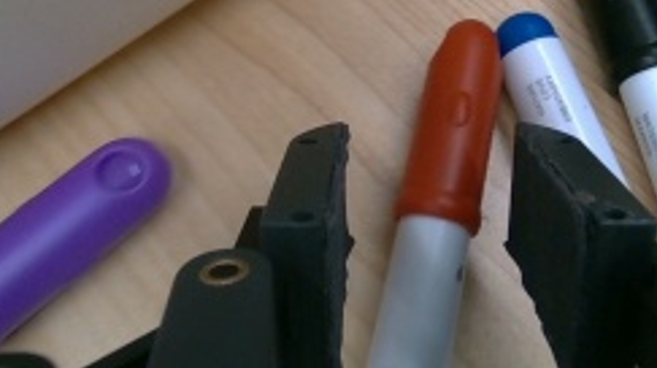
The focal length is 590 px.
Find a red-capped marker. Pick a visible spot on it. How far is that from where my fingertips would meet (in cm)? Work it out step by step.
Where the fingertips would meet: at (426, 164), depth ≈ 11.2 cm
Red-capped marker: at (439, 201), depth ≈ 11.1 cm
Ahead = object depth - fingertip depth = 11.1 - 11.2 = -0.1 cm
Right of the fingertips ≈ 0.2 cm
Down from the fingertips ≈ 0.7 cm
Distance = √(ahead² + right² + down²) = √((-0.1)² + 0.2² + 0.7²) = 0.7 cm
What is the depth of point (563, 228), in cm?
7.5
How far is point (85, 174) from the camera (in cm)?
10.8
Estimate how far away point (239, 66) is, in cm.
13.5
